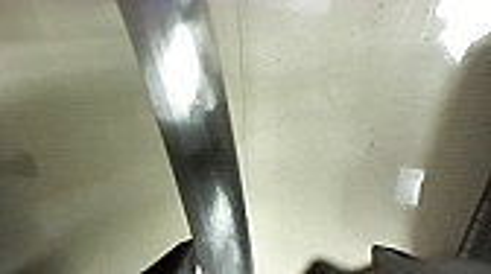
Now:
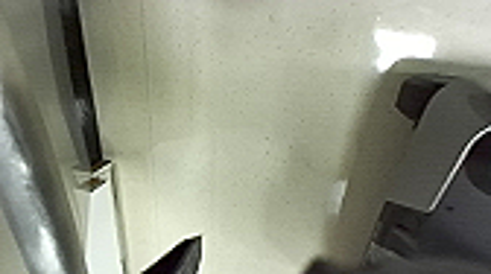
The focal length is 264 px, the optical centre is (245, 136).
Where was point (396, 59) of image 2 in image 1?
[480, 40]
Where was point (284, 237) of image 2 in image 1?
[359, 225]
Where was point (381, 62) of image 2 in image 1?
[463, 45]
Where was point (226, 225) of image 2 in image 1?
[298, 215]
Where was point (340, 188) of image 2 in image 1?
[419, 174]
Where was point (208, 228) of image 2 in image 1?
[281, 219]
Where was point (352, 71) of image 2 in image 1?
[430, 57]
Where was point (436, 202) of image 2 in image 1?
out of view
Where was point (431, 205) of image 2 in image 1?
out of view
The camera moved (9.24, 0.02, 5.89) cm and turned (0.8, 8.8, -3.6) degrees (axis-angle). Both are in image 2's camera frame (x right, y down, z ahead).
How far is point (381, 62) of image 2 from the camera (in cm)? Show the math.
In image 1: (463, 45)
Lens distortion: small
Corrected for the turn = (463, 45) rotated by (-0.8, -8.8, 3.6) degrees = (406, 69)
Disparity in x = 406 - 381 = 25 px
Pixels from centre = 406 - 245 = 161 px
Depth = (focal length * move right - pixels from centre * move ahead) / disparity = (264 * 9.24 - 161 * 5.89) / 25 = (2439.36 - 948.29) / 25 = 1491.07 / 25 = 59.6 cm
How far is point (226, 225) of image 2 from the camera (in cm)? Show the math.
In image 1: (298, 215)
Lens distortion: small
Corrected for the turn = (298, 215) rotated by (-0.8, -8.8, 3.6) degrees = (252, 220)
Disparity in x = 252 - 226 = 26 px
Pixels from centre = 252 - 245 = 7 px
Depth = (focal length * move right - pixels from centre * move ahead) / disparity = (264 * 9.24 - 7 * 5.89) / 26 = (2439.36 - 41.23) / 26 = 2398.13 / 26 = 92.2 cm
